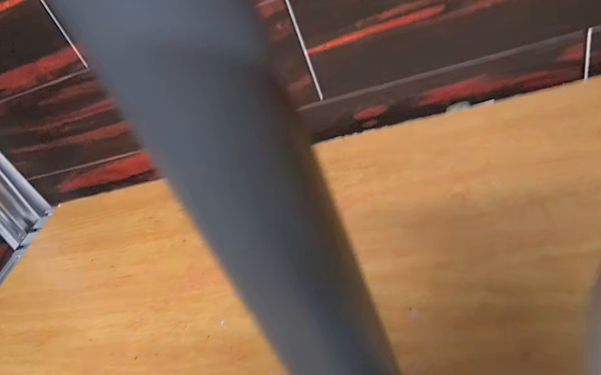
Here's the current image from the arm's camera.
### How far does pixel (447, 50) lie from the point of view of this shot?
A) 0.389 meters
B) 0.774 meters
A) 0.389 meters

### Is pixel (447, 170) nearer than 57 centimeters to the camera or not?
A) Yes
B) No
A) Yes

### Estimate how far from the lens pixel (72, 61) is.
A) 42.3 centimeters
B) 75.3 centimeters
A) 42.3 centimeters

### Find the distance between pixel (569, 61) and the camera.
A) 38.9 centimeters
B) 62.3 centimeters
A) 38.9 centimeters

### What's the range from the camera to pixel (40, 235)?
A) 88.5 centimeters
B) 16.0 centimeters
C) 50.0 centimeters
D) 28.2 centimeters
C) 50.0 centimeters

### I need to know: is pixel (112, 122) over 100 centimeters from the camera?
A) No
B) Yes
A) No

